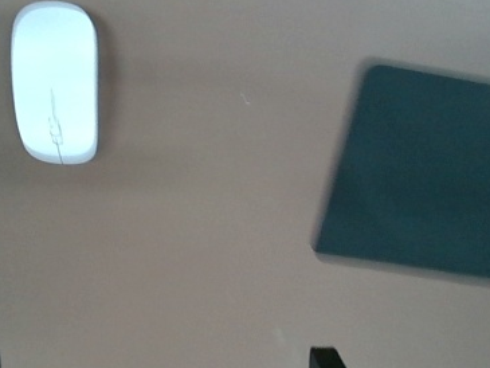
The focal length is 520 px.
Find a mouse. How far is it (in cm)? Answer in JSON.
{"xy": [54, 38], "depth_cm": 35.8}
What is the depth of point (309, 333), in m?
0.455
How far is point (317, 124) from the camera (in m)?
0.390
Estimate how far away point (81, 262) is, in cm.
43.2
